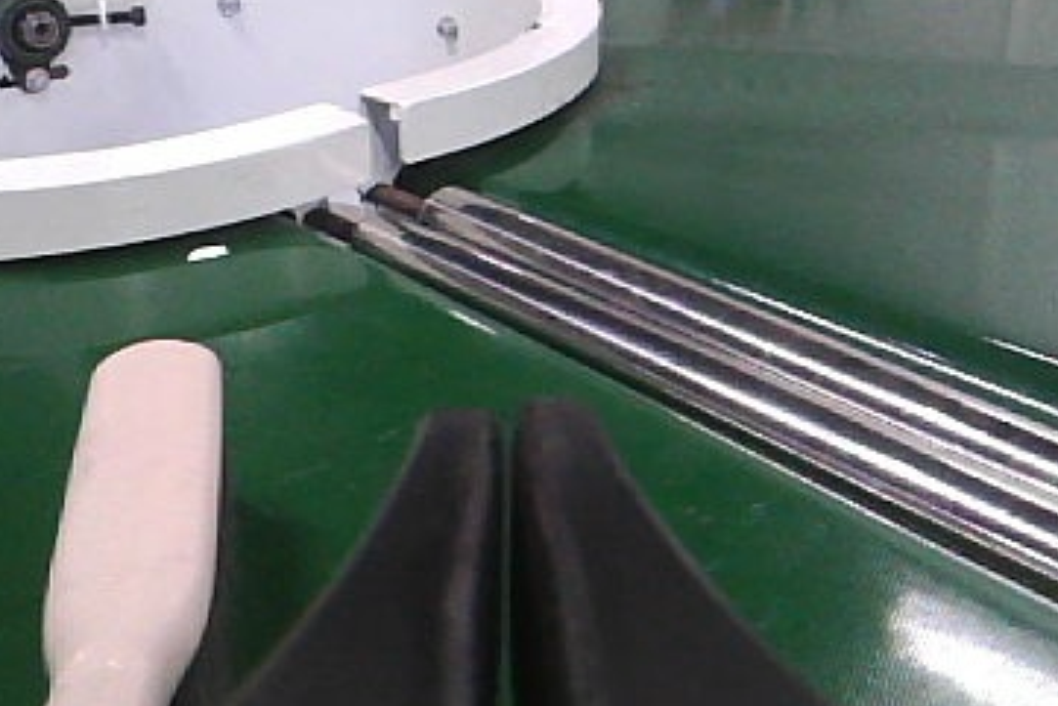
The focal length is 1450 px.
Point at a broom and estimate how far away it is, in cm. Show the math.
Pixel: (136, 546)
Edge pixels: (41, 607), (201, 645)
Size in the image = √((201 − 41)² + (645 − 607)²) = 164 px
True size ≈ 3.7 cm
Depth = focal length × true size / size in the image = 1450 × 3.7 / 164 = 32.7 cm
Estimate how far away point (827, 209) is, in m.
0.679
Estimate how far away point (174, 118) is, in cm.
116.5
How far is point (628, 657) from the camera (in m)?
0.081
